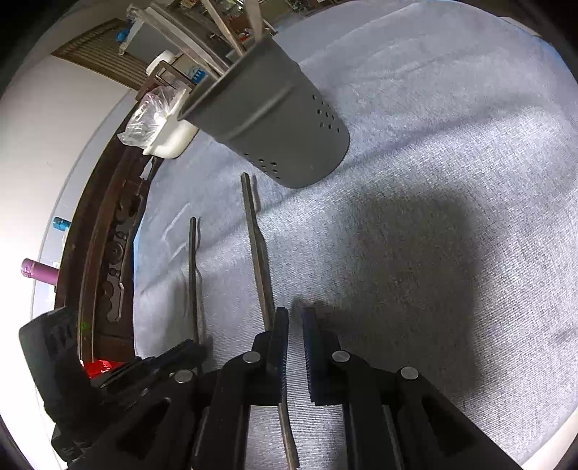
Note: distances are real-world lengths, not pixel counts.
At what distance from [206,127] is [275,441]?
0.671ft

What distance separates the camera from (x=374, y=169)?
12.7 cm

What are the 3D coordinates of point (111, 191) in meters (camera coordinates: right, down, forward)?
(-0.493, -0.175, 0.439)

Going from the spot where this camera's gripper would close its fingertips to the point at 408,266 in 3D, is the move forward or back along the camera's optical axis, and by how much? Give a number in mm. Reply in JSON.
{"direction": "back", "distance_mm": 27}

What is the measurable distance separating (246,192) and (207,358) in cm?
15.8

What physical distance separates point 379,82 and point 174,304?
1.065 ft

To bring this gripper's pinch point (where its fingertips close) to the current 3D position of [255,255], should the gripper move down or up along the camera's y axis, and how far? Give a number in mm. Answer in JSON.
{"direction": "up", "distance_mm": 37}

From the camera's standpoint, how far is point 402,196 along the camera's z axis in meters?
0.113

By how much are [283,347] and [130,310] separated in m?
0.538

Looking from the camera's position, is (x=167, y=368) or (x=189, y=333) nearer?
(x=167, y=368)

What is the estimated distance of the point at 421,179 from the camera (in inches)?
4.21

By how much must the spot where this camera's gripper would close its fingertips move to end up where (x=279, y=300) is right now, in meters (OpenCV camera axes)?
(-0.010, -0.006, 0.018)

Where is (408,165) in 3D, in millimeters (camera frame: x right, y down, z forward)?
(70, -54, 113)

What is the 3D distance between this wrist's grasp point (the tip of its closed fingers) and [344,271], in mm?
40

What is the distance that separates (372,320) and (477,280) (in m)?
0.059

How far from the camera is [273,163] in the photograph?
138 millimetres

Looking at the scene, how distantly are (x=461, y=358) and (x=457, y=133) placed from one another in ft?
0.417

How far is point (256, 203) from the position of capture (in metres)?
0.191

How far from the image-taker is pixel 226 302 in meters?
0.181

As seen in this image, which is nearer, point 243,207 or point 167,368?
point 167,368

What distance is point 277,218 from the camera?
0.168 meters

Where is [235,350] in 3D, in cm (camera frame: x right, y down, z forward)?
(-4.4, 7.5, 15.9)

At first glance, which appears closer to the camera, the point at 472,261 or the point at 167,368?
the point at 472,261

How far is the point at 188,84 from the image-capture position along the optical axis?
1020mm

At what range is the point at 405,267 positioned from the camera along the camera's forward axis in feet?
0.340

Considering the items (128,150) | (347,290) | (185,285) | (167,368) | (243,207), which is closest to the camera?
(347,290)

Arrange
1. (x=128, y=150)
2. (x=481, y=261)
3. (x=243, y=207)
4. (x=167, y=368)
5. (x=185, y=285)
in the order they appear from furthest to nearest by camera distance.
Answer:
(x=128, y=150) > (x=185, y=285) > (x=243, y=207) > (x=167, y=368) > (x=481, y=261)
